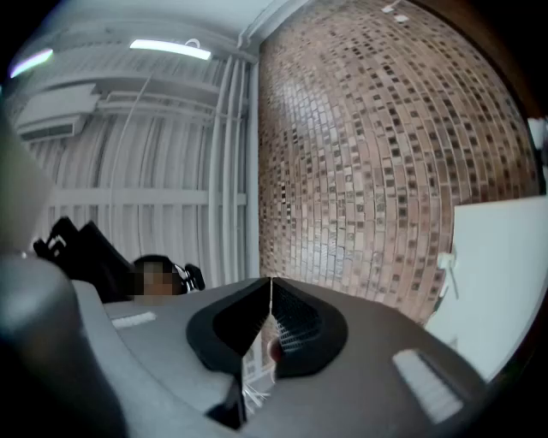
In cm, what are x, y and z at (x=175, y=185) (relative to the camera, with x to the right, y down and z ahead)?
(-120.2, -38.3, 133.7)

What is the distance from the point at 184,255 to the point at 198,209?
62.6 centimetres

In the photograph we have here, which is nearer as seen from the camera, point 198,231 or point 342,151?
point 342,151

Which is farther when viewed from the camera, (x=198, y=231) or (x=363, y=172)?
(x=198, y=231)

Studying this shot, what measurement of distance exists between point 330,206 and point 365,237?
29.3 centimetres

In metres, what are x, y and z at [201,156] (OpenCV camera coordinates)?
(-0.965, -0.812, 1.517)

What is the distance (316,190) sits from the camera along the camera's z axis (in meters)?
0.910

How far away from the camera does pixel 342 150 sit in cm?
73.1

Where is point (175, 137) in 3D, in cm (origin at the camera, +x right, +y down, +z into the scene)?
(-126.8, -103.1, 129.0)

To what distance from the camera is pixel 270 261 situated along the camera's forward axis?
1355mm

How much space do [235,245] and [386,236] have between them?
140.4 cm

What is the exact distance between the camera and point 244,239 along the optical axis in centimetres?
174.8

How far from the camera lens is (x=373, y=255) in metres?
0.619

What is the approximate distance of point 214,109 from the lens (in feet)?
4.495

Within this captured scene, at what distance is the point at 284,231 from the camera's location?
1175 mm

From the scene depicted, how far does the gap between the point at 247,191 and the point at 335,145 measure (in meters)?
1.207

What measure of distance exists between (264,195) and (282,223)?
0.415m

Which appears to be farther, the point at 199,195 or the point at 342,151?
the point at 199,195

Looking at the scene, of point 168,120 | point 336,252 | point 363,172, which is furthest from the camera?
point 168,120

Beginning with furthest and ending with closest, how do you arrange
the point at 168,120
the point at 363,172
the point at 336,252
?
the point at 168,120, the point at 336,252, the point at 363,172

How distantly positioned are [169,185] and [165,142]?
57.4 cm

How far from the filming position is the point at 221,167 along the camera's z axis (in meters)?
1.385

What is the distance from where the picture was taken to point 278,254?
4.090 feet
